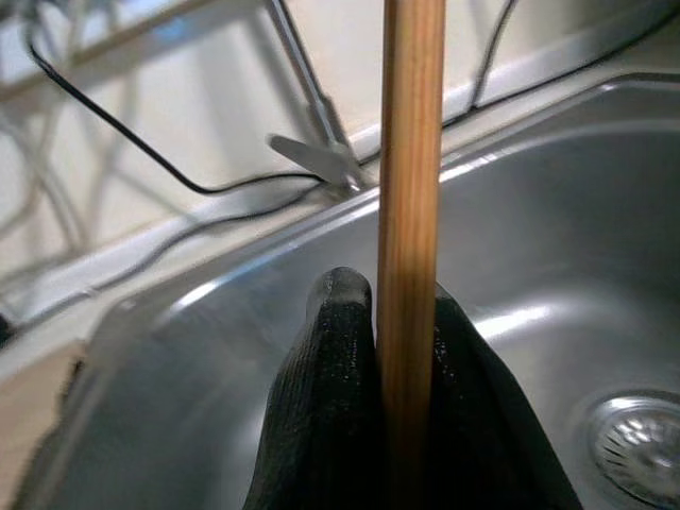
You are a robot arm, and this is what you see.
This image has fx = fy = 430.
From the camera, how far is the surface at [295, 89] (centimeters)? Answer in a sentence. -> In this image, the depth of the surface at [295, 89] is roughly 42.6 centimeters.
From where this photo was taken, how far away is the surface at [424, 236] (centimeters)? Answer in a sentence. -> From where the picture was taken, the surface at [424, 236] is about 6.1 centimeters away.
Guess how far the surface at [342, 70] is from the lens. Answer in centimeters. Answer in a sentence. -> Looking through the camera, the surface at [342, 70] is about 42.4 centimeters away.
